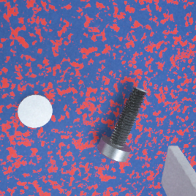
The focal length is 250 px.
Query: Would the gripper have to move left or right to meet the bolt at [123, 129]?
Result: right
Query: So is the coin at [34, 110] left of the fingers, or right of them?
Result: left
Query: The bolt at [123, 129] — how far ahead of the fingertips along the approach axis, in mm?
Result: 40mm
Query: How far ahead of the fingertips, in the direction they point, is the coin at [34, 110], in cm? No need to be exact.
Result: 4cm
